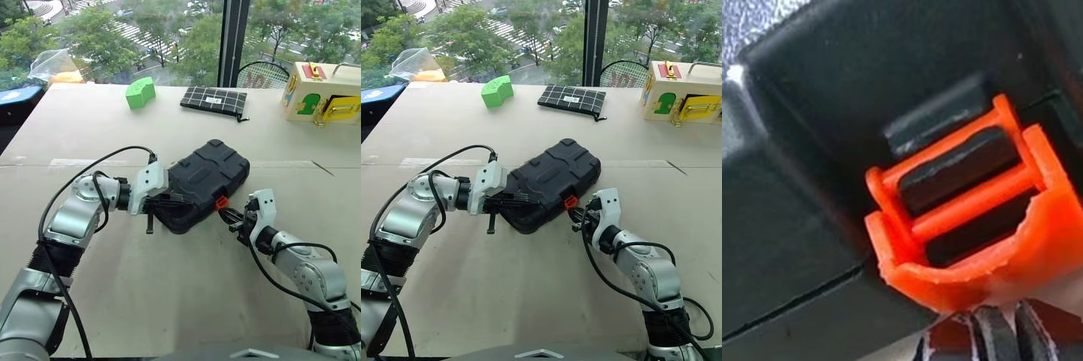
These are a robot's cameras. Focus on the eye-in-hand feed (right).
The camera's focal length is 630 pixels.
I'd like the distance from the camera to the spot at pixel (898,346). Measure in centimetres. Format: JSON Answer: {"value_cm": 12.4}
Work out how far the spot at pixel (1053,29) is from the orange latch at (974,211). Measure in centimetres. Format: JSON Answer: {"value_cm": 2.7}
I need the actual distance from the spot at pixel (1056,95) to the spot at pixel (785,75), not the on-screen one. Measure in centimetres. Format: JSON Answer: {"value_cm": 3.8}
